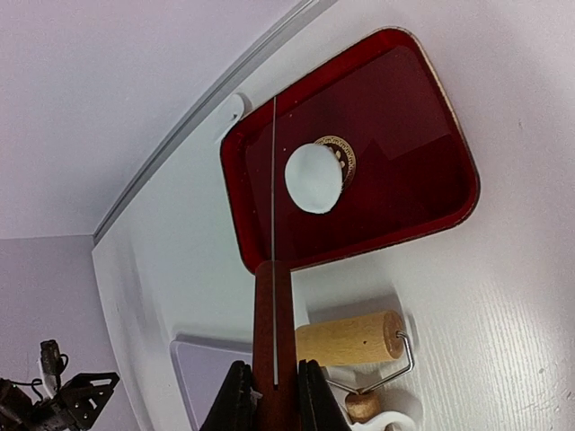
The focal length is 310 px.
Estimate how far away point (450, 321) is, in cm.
20.5
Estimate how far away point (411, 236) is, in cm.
21.1
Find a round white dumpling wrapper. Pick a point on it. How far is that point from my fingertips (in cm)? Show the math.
Where the fingertips would meet: at (287, 370), depth ≈ 9.4 cm
Round white dumpling wrapper: at (314, 179), depth ≈ 28.0 cm
Ahead = object depth - fingertip depth = 28.0 - 9.4 = 18.6 cm
Right of the fingertips ≈ 2.8 cm
Down from the fingertips ≈ -8.5 cm
Straight-line distance = sqrt(ahead^2 + right^2 + down^2) = sqrt(18.6^2 + 2.8^2 + (-8.5)^2) = 20.6 cm
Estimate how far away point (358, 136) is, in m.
0.254
